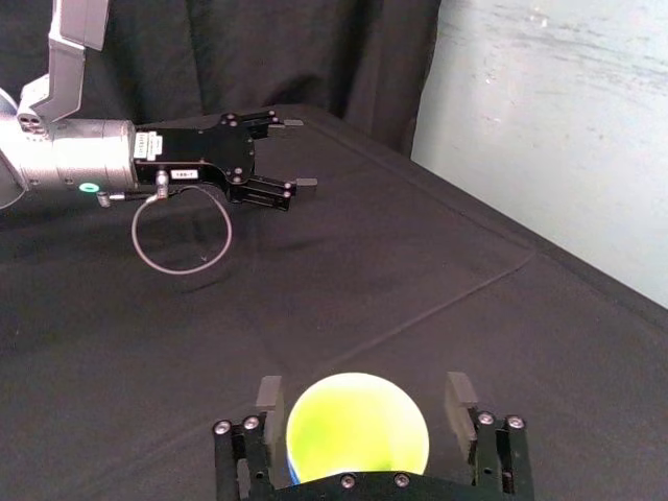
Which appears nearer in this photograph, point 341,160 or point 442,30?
point 341,160

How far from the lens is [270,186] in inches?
13.61

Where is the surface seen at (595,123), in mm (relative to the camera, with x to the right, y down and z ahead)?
(408, -212, 646)

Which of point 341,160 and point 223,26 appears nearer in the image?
point 341,160

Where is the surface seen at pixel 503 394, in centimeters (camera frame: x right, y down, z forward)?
(12.7, 10.5, 31.4)

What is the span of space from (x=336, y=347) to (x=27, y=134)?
28.0 centimetres

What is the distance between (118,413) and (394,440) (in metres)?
0.20

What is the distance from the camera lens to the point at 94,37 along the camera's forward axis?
0.24 metres

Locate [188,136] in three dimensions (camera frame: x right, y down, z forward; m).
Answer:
(-0.127, -0.103, 0.349)

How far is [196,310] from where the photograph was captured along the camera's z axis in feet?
1.21

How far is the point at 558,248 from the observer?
1.534 feet

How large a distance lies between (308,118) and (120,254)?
18.17 inches

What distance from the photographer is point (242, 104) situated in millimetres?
803

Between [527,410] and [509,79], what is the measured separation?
2.134ft

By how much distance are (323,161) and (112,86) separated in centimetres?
39.3

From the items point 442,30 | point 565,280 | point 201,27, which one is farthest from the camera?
point 442,30

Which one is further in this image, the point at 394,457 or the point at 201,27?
the point at 201,27

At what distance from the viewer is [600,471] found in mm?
271

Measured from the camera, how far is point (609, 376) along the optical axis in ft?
1.09

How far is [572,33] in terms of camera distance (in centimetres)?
63.6

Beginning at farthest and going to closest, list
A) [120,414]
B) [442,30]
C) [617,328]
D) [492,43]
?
[442,30], [492,43], [617,328], [120,414]

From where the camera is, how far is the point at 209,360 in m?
0.33

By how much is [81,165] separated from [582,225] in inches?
29.24
